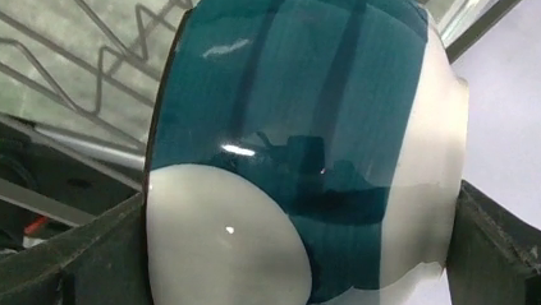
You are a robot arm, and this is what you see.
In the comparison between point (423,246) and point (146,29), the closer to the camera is point (423,246).
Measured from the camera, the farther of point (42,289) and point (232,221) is point (232,221).
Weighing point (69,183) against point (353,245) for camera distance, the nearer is point (353,245).
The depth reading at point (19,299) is 7.4 centimeters.
